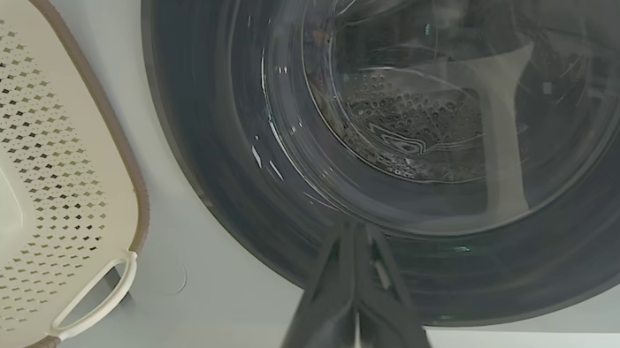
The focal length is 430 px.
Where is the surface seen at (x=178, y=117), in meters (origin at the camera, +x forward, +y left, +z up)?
(0.416, 0.121, 0.052)

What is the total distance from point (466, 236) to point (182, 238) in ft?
1.087

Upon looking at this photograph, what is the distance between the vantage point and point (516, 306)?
38.6 cm

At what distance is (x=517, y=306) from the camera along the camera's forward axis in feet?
1.266

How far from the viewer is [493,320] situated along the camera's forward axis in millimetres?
389

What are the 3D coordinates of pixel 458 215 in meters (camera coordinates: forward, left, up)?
(0.424, -0.149, -0.042)

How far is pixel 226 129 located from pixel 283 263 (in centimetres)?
14.5

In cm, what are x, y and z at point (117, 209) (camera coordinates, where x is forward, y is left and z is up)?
(46.4, 19.8, -3.8)

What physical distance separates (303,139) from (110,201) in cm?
21.2

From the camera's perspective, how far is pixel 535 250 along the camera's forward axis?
0.386m

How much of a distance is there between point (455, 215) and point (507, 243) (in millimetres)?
55

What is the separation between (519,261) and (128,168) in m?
0.401

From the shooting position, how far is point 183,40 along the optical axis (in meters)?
0.376

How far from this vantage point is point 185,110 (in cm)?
41.0

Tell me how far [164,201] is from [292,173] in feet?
0.603

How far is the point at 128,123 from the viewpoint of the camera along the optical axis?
474mm

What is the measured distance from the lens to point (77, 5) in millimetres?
413

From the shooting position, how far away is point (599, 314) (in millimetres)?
445
